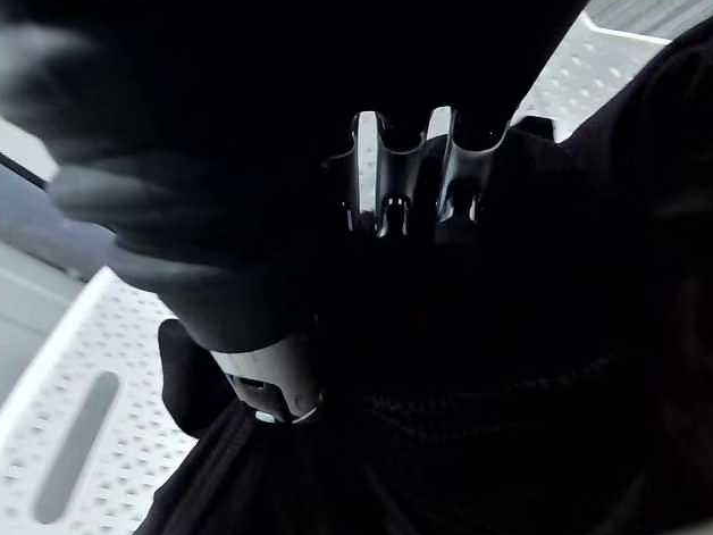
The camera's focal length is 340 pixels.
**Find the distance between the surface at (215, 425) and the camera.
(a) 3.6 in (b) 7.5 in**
a

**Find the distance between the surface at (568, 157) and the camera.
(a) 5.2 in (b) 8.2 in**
a

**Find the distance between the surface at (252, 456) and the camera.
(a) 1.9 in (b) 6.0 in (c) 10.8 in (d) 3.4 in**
d

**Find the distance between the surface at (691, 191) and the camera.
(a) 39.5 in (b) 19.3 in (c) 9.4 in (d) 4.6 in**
d

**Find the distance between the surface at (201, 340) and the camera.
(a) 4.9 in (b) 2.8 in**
b

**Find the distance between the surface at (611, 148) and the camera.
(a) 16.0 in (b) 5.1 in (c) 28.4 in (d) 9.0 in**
b

